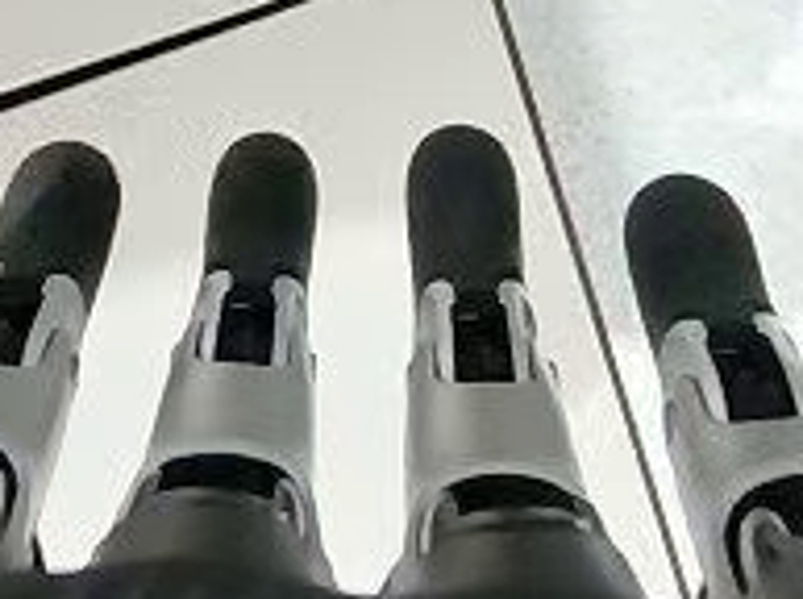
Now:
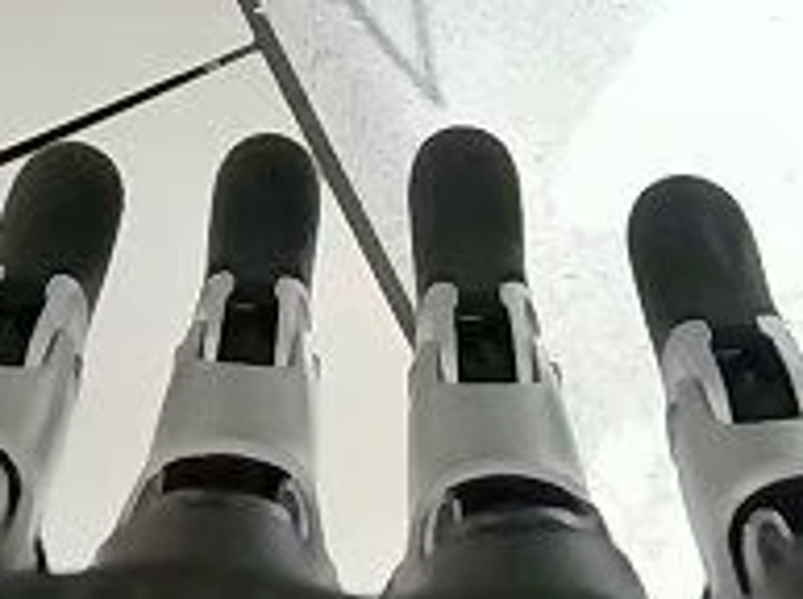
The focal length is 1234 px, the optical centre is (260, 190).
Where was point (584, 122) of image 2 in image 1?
[782, 59]
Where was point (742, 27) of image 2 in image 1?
out of view
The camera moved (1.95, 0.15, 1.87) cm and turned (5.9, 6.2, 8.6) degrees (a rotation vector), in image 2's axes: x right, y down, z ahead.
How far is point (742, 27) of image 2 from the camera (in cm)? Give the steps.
Match in image 1: out of view, so can't triangulate
Depth ≈ 54.0 cm
